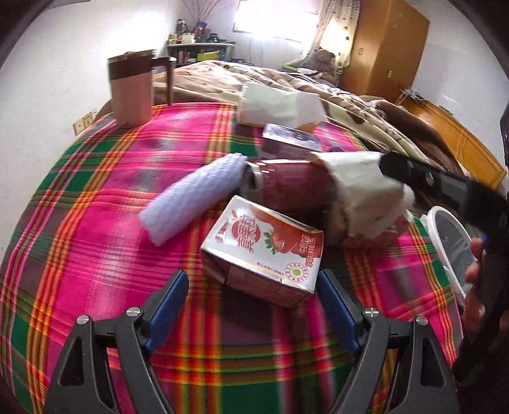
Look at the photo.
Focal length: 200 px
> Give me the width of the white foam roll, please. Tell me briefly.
Best guess: 3.2 centimetres.
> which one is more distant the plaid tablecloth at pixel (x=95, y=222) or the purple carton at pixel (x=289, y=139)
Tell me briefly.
The purple carton, by depth.
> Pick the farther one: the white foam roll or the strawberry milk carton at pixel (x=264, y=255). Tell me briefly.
Farther: the white foam roll
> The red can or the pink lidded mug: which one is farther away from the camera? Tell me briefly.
That's the pink lidded mug.
